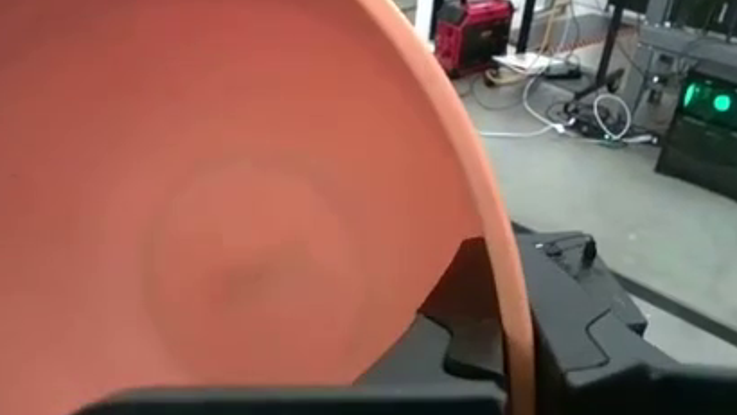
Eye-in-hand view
The point at (660, 250) lies at roughly 192.7 cm from the camera.
The camera is separated from the point at (331, 175) by 13.9 cm.
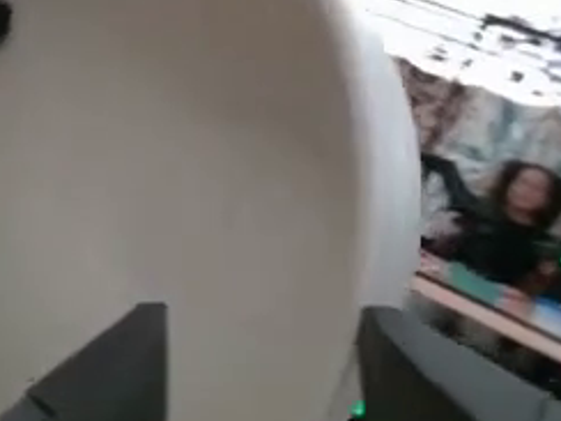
The point at (95, 316) lies at roughly 20.2 cm from the camera.
The camera is separated from the point at (513, 104) by 359.0 cm.
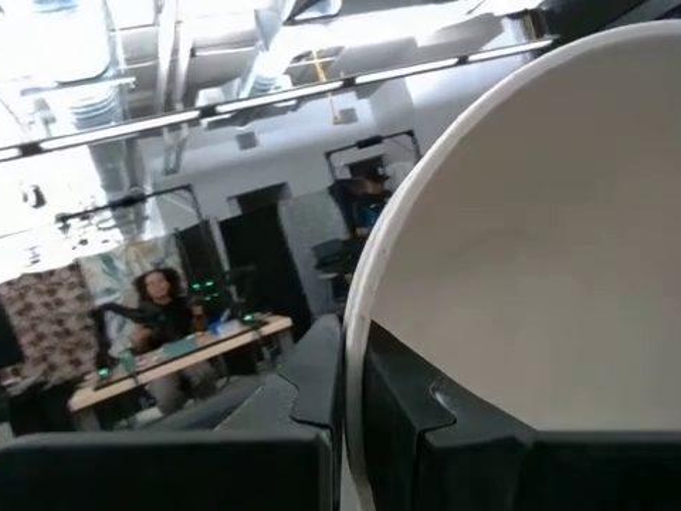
The point at (400, 361) lies at roughly 8.1 cm from the camera.
The camera is separated from the point at (240, 251) by 340.8 cm.
